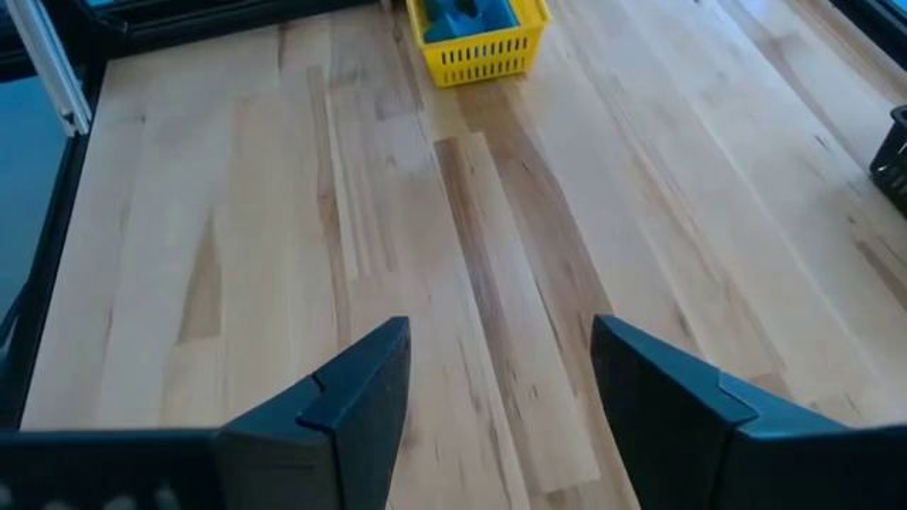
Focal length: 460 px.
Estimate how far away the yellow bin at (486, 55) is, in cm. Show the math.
Actual span ≈ 10.5 cm
Opposite edges: (417, 43), (537, 43)
Span in the image = 537 − 417 = 120 px
Depth = focal length × actual span ÷ span in the image = 460 × 10.5 ÷ 120 = 40.2 cm
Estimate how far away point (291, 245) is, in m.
0.356
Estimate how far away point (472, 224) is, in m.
0.353
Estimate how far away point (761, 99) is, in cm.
39.3
